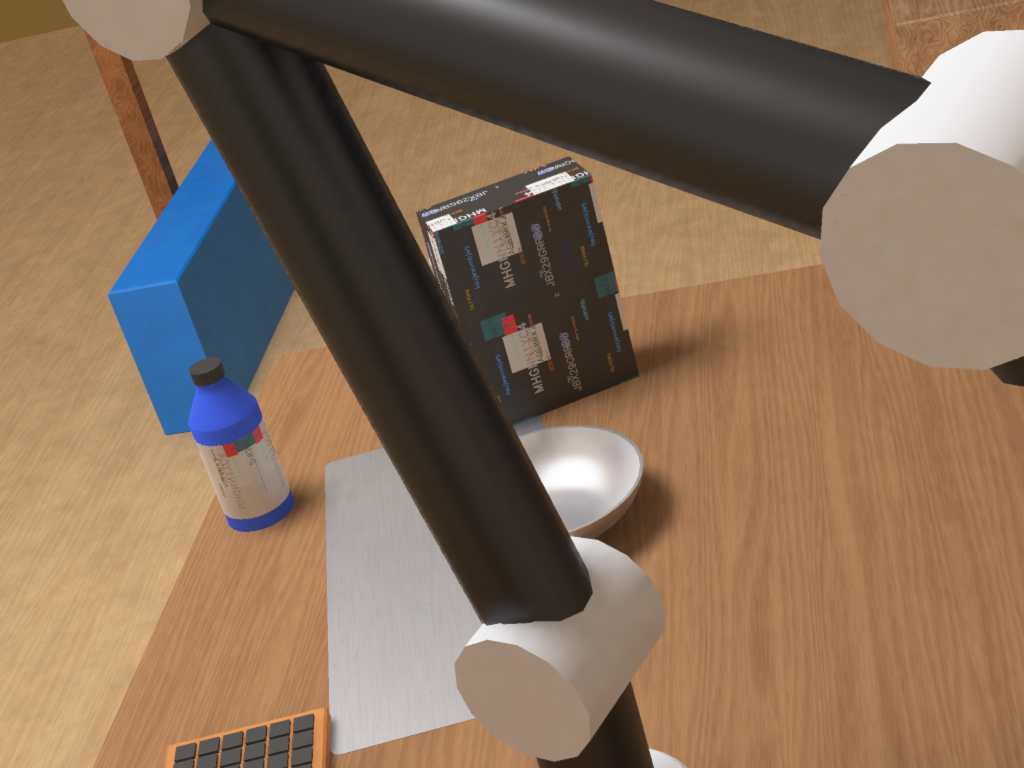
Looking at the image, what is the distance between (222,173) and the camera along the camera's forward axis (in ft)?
10.99

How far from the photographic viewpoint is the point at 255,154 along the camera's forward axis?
33.64 inches

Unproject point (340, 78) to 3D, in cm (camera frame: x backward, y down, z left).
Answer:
(-475.7, -89.4, 50.2)

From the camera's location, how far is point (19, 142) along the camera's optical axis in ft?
16.36

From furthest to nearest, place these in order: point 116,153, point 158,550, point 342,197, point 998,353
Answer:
point 116,153 > point 158,550 > point 342,197 > point 998,353

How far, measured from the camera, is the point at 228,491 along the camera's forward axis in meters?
1.52

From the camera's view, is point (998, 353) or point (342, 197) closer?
point (998, 353)

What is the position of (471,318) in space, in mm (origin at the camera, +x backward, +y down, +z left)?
(-1529, -62, 38)

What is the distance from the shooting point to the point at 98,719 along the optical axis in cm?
239.0

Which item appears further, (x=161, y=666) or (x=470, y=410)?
(x=161, y=666)

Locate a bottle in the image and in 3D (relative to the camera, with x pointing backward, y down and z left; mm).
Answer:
(237, 450), at (-1499, 61, 253)

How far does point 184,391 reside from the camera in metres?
3.04

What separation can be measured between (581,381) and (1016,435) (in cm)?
42.2

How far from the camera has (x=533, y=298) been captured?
1.54 meters

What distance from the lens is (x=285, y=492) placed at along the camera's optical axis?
5.084ft

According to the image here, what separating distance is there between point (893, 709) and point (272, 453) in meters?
0.65

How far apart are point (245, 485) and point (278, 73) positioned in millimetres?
733

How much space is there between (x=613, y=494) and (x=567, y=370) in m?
0.19
